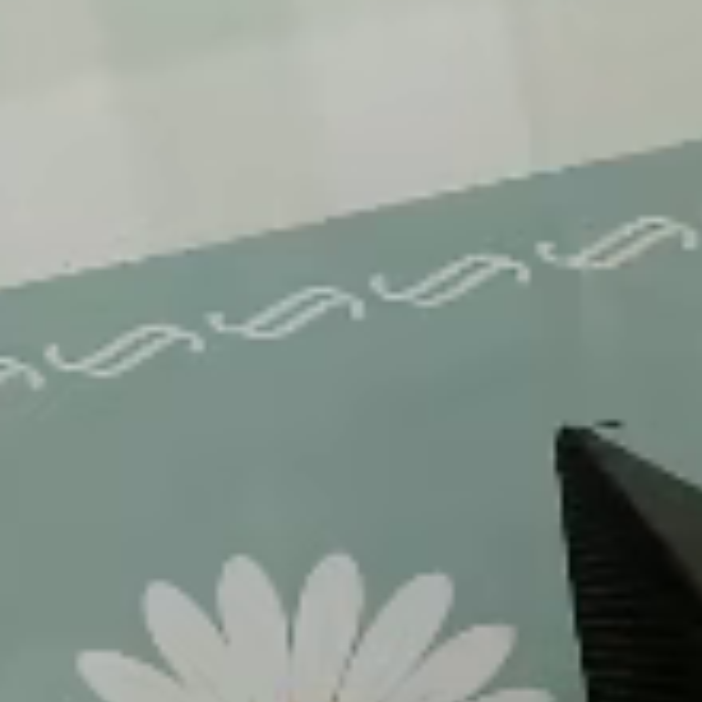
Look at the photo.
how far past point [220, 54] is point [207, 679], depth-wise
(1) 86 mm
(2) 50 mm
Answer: 2
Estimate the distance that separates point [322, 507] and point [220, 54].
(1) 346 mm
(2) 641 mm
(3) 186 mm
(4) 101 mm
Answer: 4
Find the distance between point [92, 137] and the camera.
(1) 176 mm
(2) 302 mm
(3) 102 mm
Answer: 2
